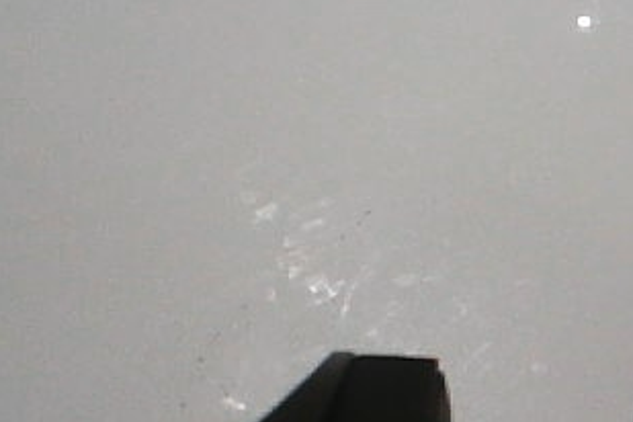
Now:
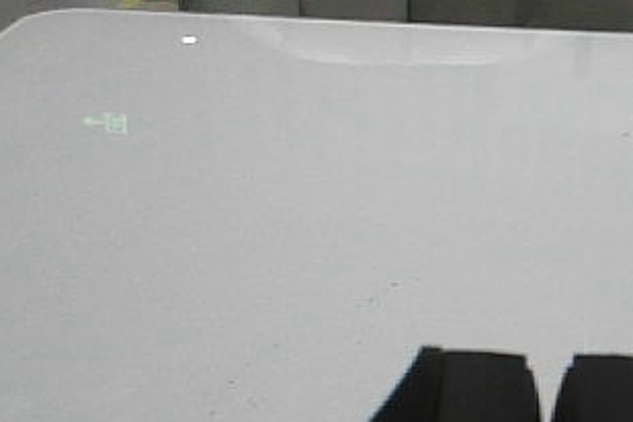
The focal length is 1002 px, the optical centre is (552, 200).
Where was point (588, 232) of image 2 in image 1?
[578, 122]
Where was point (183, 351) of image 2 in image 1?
[149, 316]
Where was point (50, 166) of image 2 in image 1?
out of view
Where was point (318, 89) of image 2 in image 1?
out of view
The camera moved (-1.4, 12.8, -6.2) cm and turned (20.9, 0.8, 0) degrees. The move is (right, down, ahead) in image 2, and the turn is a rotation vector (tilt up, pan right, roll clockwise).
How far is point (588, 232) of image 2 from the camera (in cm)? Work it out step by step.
Same point in image 1: (578, 122)
Lens distortion: small
With the camera's turn undone = (578, 122) rotated by (-20.9, -0.8, 0) degrees = (565, 496)
Disparity in y = 496 - 232 = 264 px
Pixels from centre = 496 - 200 = 296 px
Depth = (focal length × move down - pixels from centre × move ahead) / disparity = (1002 × 12.8 - 296 × (-6.2)) / 264 = (12825.6 - (-1835.2)) / 264 = 14660.8 / 264 = 55.5 cm
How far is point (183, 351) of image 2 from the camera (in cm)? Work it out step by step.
Same point in image 1: (149, 316)
Lens distortion: small
With the camera's turn undone = (149, 316) rotated by (-20.9, -0.8, 0) degrees = (83, 724)
Disparity in y = 724 - 351 = 373 px
Pixels from centre = 724 - 200 = 524 px
Depth = (focal length × move down - pixels from centre × move ahead) / disparity = (1002 × 12.8 - 524 × (-6.2)) / 373 = (12825.6 - (-3248.8)) / 373 = 16074.4 / 373 = 43.1 cm
